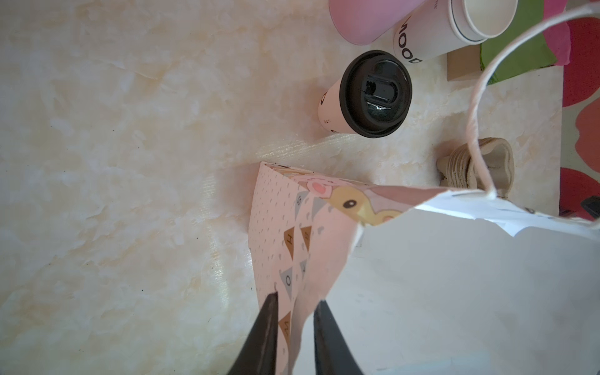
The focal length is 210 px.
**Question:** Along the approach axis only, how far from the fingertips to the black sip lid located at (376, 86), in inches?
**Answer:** 7.1 inches.

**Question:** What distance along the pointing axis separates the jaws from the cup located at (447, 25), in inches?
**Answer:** 10.1 inches or so.

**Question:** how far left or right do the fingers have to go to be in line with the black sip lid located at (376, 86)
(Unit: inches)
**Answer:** Probably 3.5 inches right.

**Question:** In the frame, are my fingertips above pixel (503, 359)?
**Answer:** Yes.

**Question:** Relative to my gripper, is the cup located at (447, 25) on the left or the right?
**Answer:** The cup located at (447, 25)? right.

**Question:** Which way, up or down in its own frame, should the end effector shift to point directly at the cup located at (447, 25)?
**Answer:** Move up.

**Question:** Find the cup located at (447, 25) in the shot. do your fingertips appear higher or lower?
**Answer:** In the shot, the fingertips appear lower than the cup located at (447, 25).

